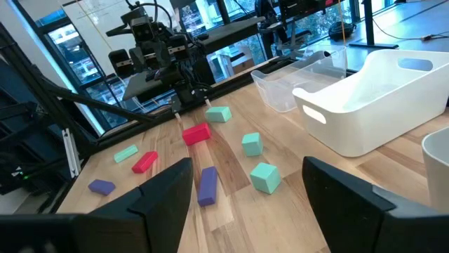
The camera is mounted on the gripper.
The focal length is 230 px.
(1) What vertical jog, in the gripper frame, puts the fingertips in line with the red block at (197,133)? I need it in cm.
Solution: Go 14.5cm down.
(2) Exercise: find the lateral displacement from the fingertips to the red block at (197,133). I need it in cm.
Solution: Close to 8.5cm to the left.
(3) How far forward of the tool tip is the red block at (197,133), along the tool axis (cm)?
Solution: 39.7cm from the fingertips.
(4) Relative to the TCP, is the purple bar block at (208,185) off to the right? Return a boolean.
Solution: false
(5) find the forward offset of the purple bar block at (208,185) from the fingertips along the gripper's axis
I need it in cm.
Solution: Roughly 21.6cm.
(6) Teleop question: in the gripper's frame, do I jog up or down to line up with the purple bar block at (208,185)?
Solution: It's down in the gripper's frame.
